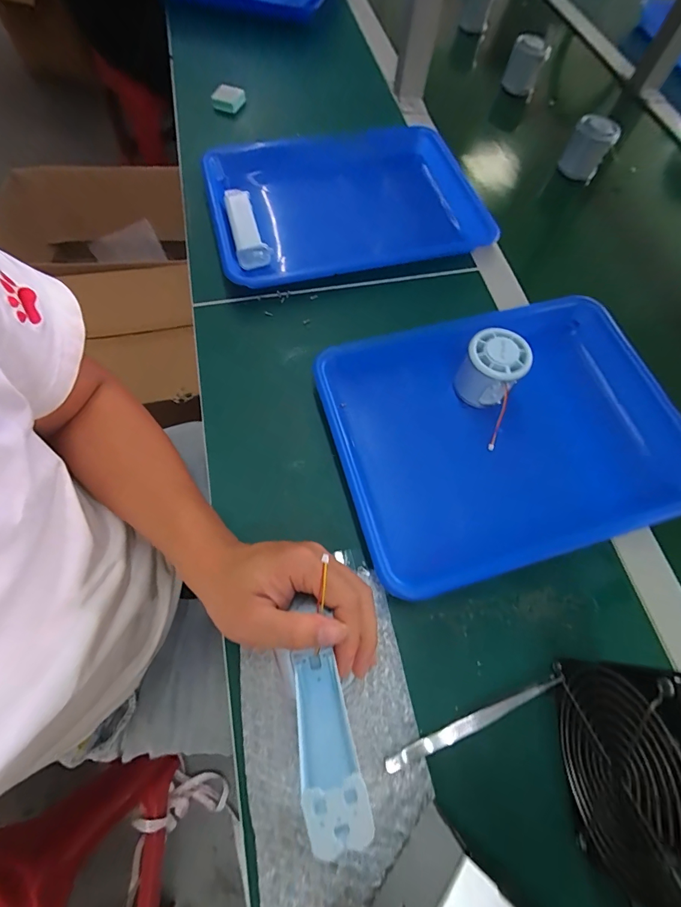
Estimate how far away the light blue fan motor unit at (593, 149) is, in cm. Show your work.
Edges: (604, 116), (572, 181)
Physical span parallel to the image plane ≈ 10.4 cm
Span in pixels = √((604 - 572)² + (181 - 116)²) = 72 px
Focal length ≈ 390 px
Distance from the camera = focal length · physical span / span in pixels = 390 · 10.4 / 72 = 56.3 cm
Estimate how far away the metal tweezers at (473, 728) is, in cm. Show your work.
Edges: (385, 767), (563, 679)
Physical span parallel to the image plane ≈ 14.6 cm
Span in pixels = √((563 - 385)² + (767 - 679)²) = 199 px
Distance from the camera = focal length · physical span / span in pixels = 390 · 14.6 / 199 = 28.6 cm
